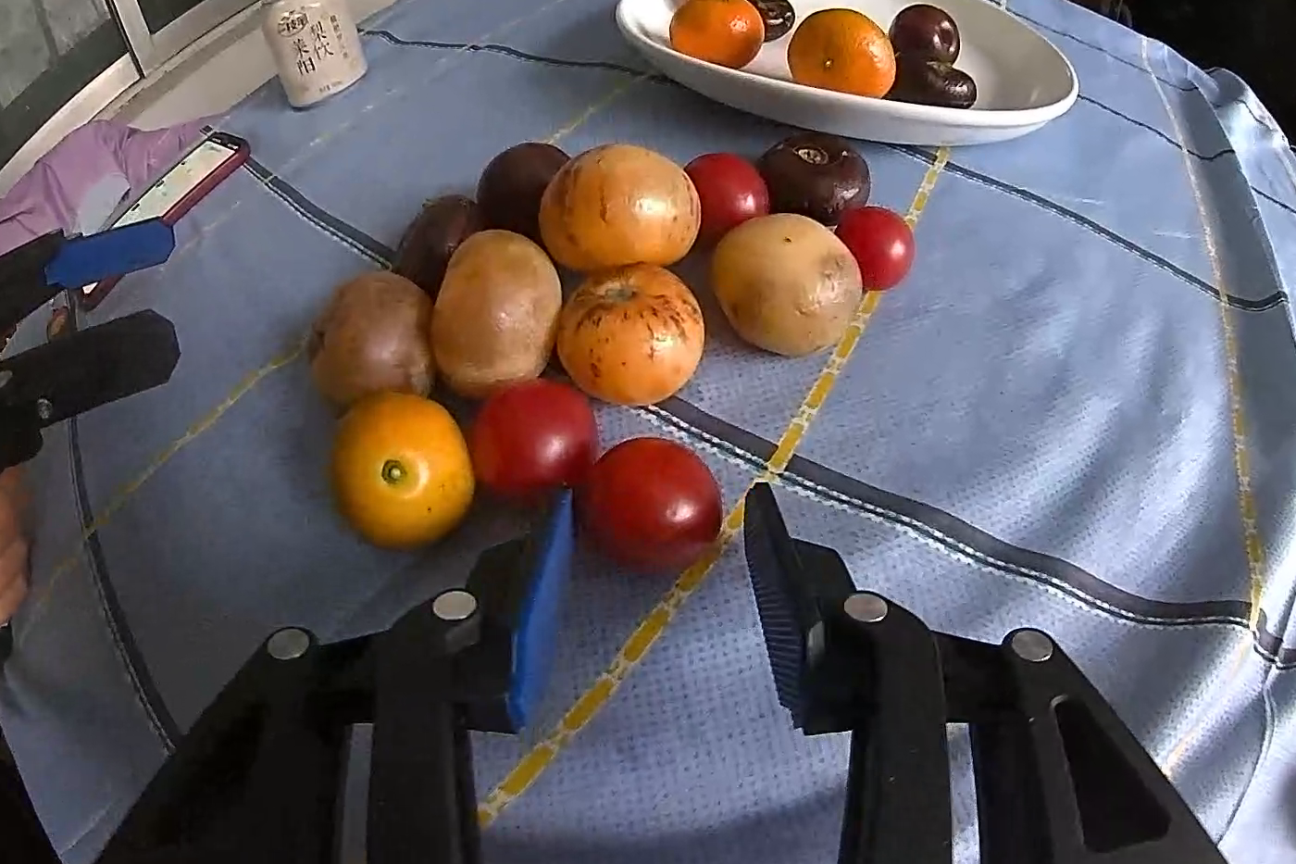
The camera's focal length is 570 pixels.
Does the red tomato measure less than 1.3 centimeters from side to side?
a) Yes b) No

b)

What is the distance between the camera and the white oval bowl?
a) 139.7 centimeters b) 43.2 centimeters c) 24.0 centimeters d) 77.7 centimeters

c)

